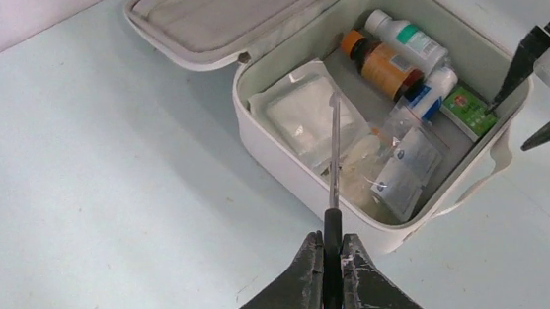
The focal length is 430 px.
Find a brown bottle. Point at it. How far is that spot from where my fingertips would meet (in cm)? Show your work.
Where the fingertips would meet: pixel (335, 243), depth: about 14.9 cm
Brown bottle: pixel (384, 67), depth: about 46.8 cm
Ahead = object depth - fingertip depth = 46.8 - 14.9 = 31.9 cm
Right of the fingertips: about 5.1 cm
Down from the fingertips: about -15.3 cm
Distance = sqrt(ahead^2 + right^2 + down^2) = sqrt(31.9^2 + 5.1^2 + (-15.3)^2) = 35.7 cm
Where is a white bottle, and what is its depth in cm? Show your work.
Pixel: (402, 36)
Edges: (371, 13), (440, 65)
Span in pixels = sqrt((440 - 371)^2 + (65 - 13)^2) = 86 px
Real span: about 10.5 cm
Depth = focal length * real span / span in pixels = 430 * 10.5 / 86 = 52.5 cm
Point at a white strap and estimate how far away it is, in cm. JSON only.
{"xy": [501, 153], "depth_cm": 44.4}
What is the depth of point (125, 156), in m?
0.449
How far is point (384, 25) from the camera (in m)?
0.499
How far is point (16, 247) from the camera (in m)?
0.402
